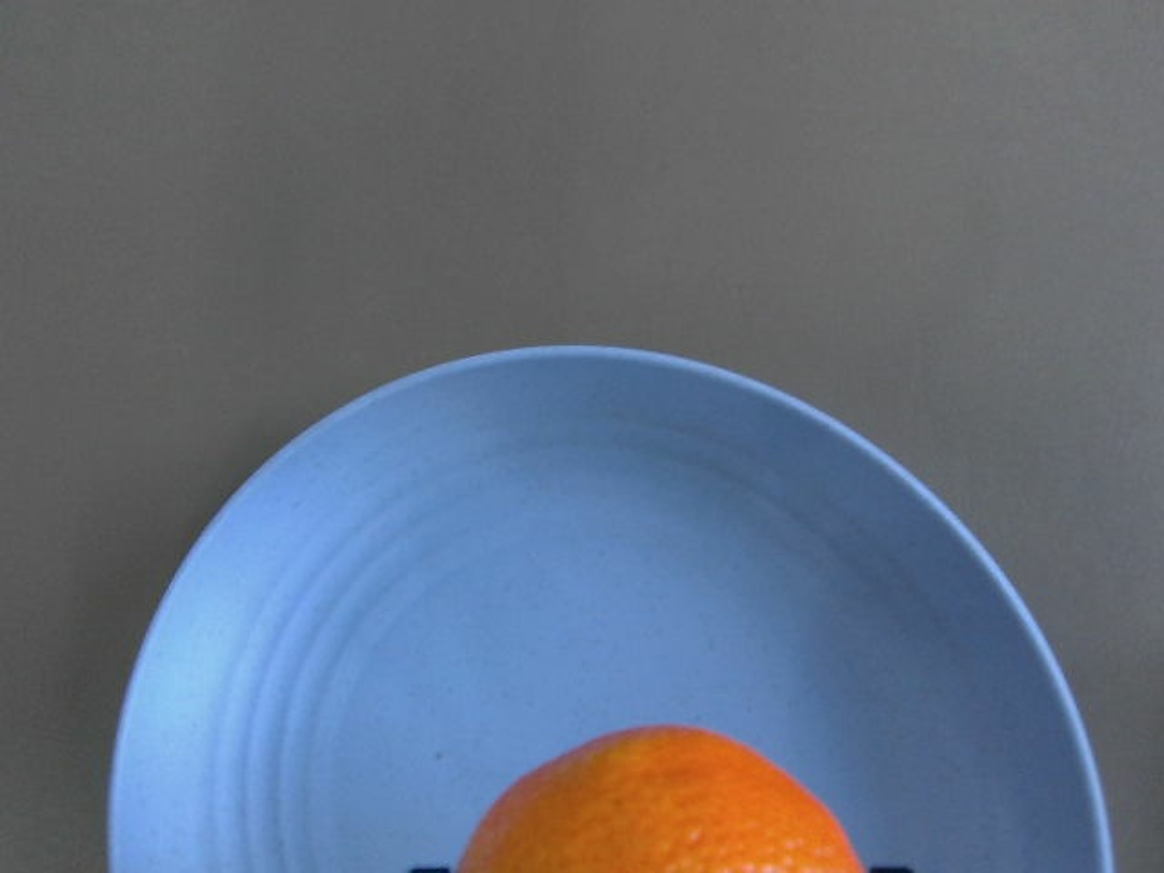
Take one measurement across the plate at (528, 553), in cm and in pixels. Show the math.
True span ≈ 19.9 cm
Edges: (159, 610), (1024, 610)
Apparent span = 1024 - 159 = 865 px
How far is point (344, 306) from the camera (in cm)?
24.3
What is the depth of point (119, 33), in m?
0.266
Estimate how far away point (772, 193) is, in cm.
22.3
